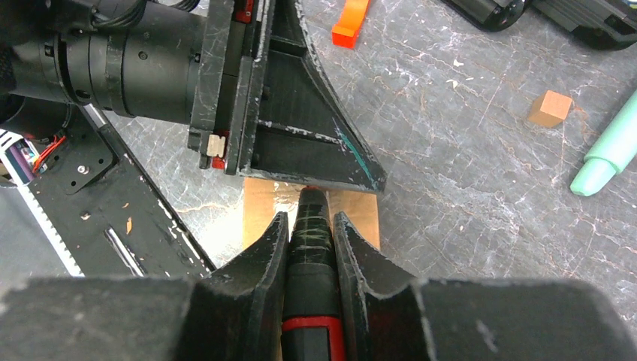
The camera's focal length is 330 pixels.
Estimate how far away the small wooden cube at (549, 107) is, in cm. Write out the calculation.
Real size ~ 3.3 cm
Edge pixels: (544, 125), (555, 93)
Apparent size = sqrt((555 - 544)**2 + (125 - 93)**2) = 34 px
Depth = focal length * real size / apparent size = 330 * 3.3 / 34 = 32.0 cm
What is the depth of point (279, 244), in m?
0.104
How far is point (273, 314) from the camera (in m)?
0.087
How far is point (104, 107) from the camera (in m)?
0.158
